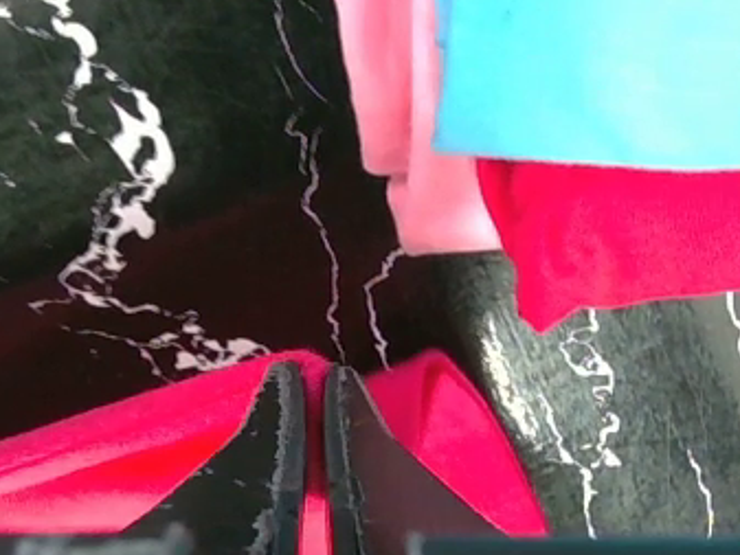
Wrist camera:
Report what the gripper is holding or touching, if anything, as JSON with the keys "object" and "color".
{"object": "fabric", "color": "pinkish red"}

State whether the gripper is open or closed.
Closed, or nearly so.

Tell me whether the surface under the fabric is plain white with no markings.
No, it's black with white veins.

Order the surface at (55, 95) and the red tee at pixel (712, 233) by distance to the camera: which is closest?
the red tee at pixel (712, 233)

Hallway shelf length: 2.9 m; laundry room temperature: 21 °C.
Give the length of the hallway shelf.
The hallway shelf is 2.9 m long.

